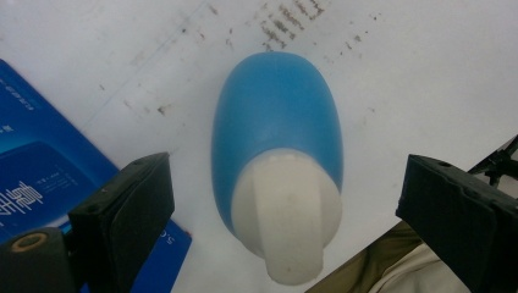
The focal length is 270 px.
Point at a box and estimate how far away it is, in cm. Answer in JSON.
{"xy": [54, 167], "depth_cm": 20.3}
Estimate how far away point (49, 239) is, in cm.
5.8
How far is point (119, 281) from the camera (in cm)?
6.4
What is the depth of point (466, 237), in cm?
6.9
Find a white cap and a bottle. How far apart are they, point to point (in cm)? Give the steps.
White cap: at (286, 203), depth ≈ 6.9 cm
Bottle: at (277, 156), depth ≈ 7.8 cm
Offset across the image ≈ 1.2 cm
Depth offset = 7.8 - 6.9 = 0.9 cm
Distance = √(offset across the image² + depth offset²) = √(1.2² + 0.9²) = 1.5 cm
